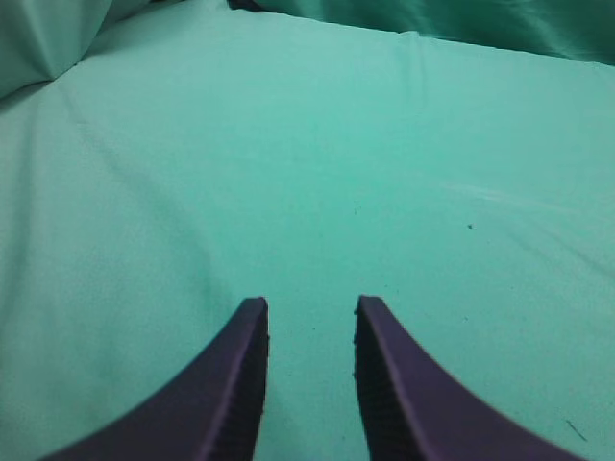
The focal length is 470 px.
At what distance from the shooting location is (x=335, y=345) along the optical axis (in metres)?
0.263

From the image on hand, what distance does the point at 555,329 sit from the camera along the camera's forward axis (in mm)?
285

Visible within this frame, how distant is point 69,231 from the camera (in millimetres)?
316

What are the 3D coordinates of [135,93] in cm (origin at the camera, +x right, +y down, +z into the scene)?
(-16.4, -11.5, 45.3)

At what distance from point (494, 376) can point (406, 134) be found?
0.244 meters

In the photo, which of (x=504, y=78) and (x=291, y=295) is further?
(x=504, y=78)

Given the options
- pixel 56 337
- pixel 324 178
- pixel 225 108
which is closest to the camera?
pixel 56 337

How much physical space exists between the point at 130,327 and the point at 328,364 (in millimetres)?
111

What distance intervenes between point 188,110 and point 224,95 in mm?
44

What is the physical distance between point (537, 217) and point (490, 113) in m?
0.156

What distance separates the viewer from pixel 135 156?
383 mm

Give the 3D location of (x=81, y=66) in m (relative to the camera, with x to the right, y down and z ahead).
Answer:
(-0.228, -0.149, 0.481)

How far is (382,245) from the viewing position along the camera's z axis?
32.8cm

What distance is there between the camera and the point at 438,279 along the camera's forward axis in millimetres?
309

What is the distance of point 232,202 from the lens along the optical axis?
0.350m

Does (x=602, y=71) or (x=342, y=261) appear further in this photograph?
(x=602, y=71)

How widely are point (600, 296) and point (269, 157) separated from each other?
0.846ft

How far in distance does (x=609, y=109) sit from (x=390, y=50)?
0.247 m

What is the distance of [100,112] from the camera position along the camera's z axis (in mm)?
425

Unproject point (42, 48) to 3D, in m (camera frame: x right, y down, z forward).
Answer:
(-0.241, -0.151, 0.434)

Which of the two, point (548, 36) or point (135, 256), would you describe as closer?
point (135, 256)

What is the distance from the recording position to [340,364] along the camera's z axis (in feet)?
0.836

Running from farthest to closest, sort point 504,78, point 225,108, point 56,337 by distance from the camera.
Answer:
point 504,78 → point 225,108 → point 56,337
